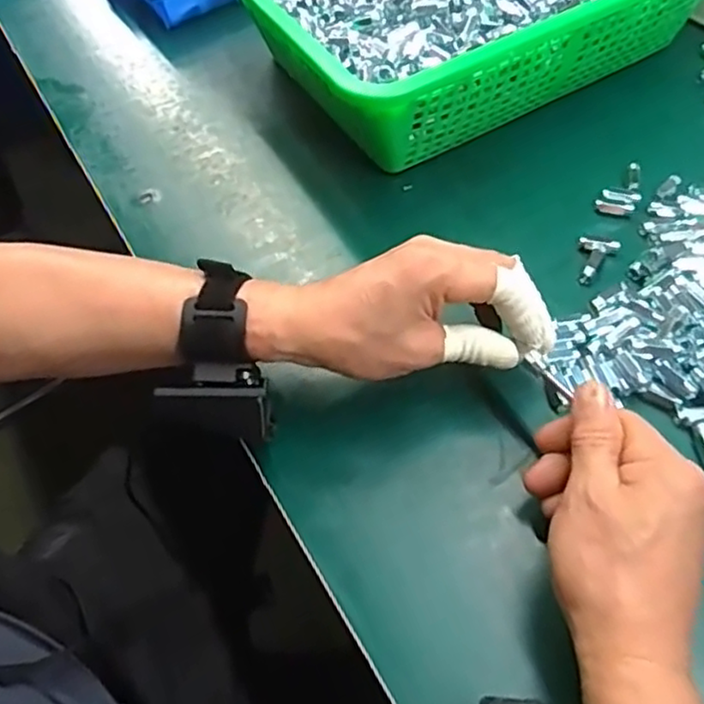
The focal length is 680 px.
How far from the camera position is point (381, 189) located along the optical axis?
0.534 m

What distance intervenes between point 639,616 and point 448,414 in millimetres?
165

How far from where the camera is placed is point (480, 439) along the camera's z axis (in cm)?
42.3

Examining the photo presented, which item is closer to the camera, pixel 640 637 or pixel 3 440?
pixel 640 637

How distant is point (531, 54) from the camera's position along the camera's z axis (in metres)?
0.480

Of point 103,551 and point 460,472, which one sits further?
point 103,551

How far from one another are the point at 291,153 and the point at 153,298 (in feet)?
0.795

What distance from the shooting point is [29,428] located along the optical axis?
1322 millimetres

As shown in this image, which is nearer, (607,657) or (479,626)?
(607,657)

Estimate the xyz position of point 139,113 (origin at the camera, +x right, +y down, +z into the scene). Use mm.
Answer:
(-198, -223, 618)

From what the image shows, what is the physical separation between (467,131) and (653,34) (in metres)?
0.201

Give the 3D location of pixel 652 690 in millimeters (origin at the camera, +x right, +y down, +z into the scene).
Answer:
(118, 129, 285)

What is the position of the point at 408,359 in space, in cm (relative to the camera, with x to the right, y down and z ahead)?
(3.1, 0.2, 37.1)

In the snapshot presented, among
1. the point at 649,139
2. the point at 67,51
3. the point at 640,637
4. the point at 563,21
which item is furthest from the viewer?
the point at 67,51

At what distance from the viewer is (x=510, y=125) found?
55.6 cm

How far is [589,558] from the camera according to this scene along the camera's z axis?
30.9 centimetres

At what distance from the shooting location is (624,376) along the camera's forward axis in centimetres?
41.6

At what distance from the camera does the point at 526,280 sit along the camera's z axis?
0.377 meters

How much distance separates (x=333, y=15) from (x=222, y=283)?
285 mm

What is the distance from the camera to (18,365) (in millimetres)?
398

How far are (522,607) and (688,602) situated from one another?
0.292 feet

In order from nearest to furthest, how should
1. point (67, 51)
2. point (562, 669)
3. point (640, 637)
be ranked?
point (640, 637) → point (562, 669) → point (67, 51)

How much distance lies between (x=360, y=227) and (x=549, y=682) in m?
0.313
